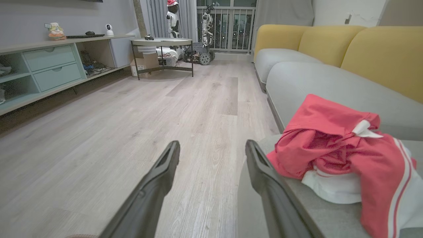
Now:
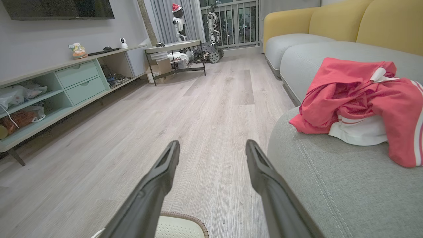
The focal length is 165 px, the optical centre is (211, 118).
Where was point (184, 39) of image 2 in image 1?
[176, 35]
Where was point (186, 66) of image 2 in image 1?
[174, 64]
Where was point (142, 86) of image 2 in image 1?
[124, 78]
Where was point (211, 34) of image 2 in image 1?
[203, 35]
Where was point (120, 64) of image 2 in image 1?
[101, 52]
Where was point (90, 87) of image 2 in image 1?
[63, 73]
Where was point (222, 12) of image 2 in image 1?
[218, 14]
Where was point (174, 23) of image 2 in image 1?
[168, 17]
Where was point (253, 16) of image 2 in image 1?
[248, 24]
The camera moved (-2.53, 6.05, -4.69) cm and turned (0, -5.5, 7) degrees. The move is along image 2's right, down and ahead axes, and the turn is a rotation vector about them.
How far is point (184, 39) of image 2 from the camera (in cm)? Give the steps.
Same point in image 1: (176, 35)
Lens distortion: small
Without the rotation = (176, 35) rotated by (0, 5.5, -7) degrees = (183, 40)
Disparity in x = 183 - 184 = -1 px, too small to triangulate
Depth ≈ 335.9 cm
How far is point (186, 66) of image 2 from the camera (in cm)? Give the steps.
Same point in image 1: (174, 64)
Lens distortion: small
Without the rotation = (174, 64) rotated by (0, 5.5, -7) degrees = (184, 69)
Disparity in y = 69 - 66 = 3 px, too small to triangulate
Depth ≈ 309.4 cm
